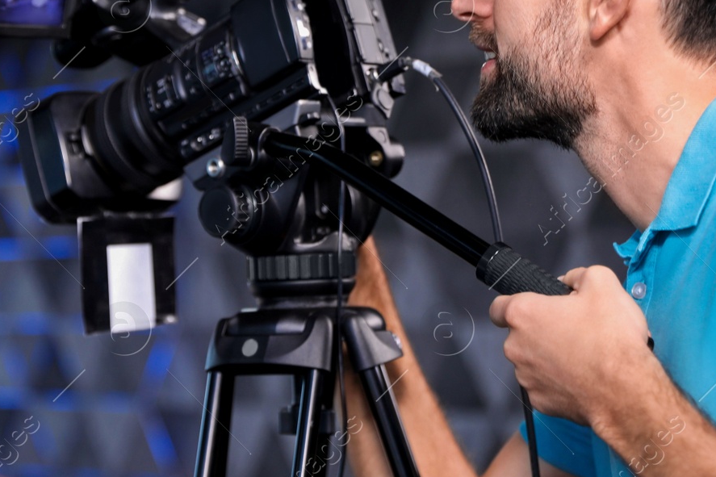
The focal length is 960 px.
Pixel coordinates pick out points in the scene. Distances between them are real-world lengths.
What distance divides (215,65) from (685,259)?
51 centimetres

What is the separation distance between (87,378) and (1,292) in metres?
0.46

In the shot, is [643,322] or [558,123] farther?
[558,123]

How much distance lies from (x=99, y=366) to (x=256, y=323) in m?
2.37

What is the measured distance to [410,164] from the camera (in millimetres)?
2677

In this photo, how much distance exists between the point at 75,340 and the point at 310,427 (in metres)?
2.48

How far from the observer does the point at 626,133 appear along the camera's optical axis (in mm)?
978

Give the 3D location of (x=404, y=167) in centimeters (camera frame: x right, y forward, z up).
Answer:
(13, 270, 20)

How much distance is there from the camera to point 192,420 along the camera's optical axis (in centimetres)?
310

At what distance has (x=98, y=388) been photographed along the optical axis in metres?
3.23

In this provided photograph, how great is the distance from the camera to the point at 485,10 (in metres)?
1.04

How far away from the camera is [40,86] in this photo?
316 centimetres

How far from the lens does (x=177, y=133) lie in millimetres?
1073

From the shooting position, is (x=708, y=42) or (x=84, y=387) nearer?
(x=708, y=42)

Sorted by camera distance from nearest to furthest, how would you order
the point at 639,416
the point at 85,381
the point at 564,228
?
the point at 639,416 → the point at 564,228 → the point at 85,381

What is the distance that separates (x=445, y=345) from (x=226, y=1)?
48.7 inches

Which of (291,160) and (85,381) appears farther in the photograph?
(85,381)

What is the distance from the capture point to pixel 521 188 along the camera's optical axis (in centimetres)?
250

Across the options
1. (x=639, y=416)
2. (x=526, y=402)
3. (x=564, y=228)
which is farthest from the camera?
(x=564, y=228)

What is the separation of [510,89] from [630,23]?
0.13m

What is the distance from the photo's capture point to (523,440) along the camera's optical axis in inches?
45.5

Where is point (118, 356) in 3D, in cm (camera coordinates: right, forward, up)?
(-81, 320, -40)

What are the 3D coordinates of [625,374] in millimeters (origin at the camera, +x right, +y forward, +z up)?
(207, 770, -104)
